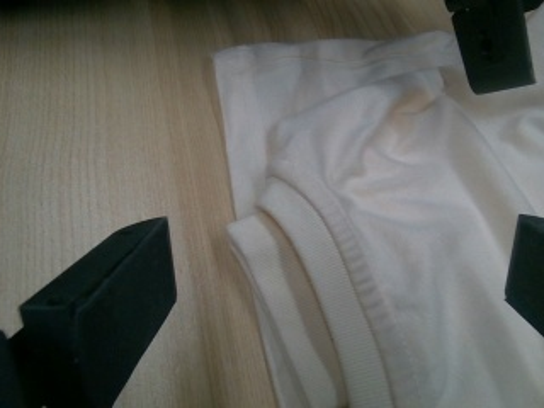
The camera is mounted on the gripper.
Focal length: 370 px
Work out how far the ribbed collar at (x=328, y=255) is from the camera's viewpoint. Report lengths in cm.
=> 12.5 cm, roughly.
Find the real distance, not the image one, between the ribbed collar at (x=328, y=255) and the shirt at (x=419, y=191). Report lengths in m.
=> Just about 0.053 m.
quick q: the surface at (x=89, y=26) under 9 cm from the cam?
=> No
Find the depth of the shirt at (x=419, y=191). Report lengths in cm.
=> Around 14.9 cm.
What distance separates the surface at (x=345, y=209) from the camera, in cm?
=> The depth is 13.6 cm.
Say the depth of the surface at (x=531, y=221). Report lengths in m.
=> Roughly 0.078 m.
